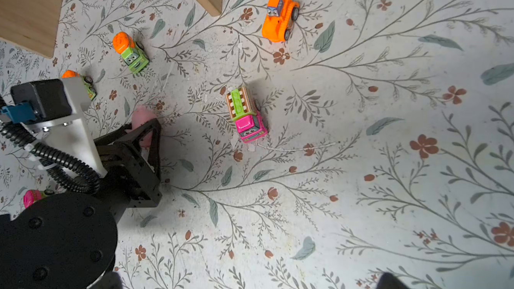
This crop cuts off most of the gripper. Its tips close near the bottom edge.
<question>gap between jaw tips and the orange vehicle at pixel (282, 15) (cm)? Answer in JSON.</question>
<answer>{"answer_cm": 25.0}</answer>
